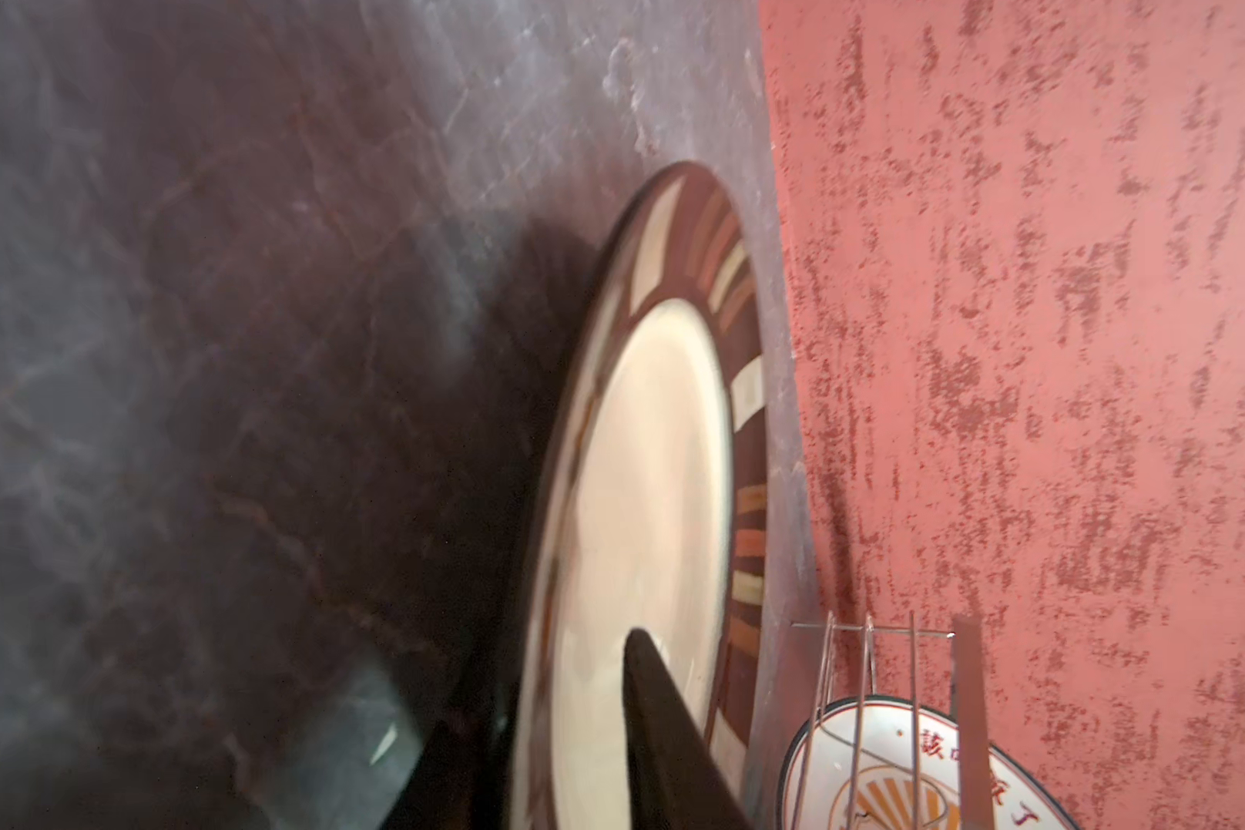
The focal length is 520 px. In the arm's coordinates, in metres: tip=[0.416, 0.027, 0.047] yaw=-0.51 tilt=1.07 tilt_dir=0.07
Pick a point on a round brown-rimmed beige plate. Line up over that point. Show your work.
Round brown-rimmed beige plate: pixel (650, 504)
Where the gripper would land: (444, 617)
Error right in the picture: about 0.076 m
Error up in the picture: about 0.010 m
Picture right, in the arm's axes = (cos(yaw), sin(yaw)) = (cos(-0.51), sin(-0.51)) = (0.873, -0.488)
Picture up, in the arm's axes = (-sin(yaw), cos(yaw)) = (0.488, 0.873)
Move = error right * picture right + error up * picture up = 0.076 * (0.873, -0.488) + 0.010 * (0.488, 0.873) = (0.071, -0.028) m
Goal = tip + move = (0.416, 0.027) + (0.071, -0.028) = (0.487, -0.001) m
Length of the move = sqrt(0.071^2 + (-0.028)^2) = 0.076 m
Already lined up (within 0.02 m)? 0.076 >= 0.02, so no
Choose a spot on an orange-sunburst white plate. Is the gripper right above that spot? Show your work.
Orange-sunburst white plate: pixel (937, 786)
Where the gripper would land: (444, 617)
Error right in the picture: about 0.313 m
Error up in the picture: about -0.186 m
Picture right, in the arm's axes = (cos(yaw), sin(yaw)) = (cos(-0.51), sin(-0.51)) = (0.873, -0.488)
Picture up, in the arm's axes = (-sin(yaw), cos(yaw)) = (0.488, 0.873)
Move = error right * picture right + error up * picture up = 0.313 * (0.873, -0.488) + (-0.186) * (0.488, 0.873) = (0.182, -0.315) m
Goal = tip + move = (0.416, 0.027) + (0.182, -0.315) = (0.598, -0.288) m
Length of the move = sqrt(0.182^2 + (-0.315)^2) = 0.364 m
Lined up (within 0.02 m)? 0.364 >= 0.02, so no
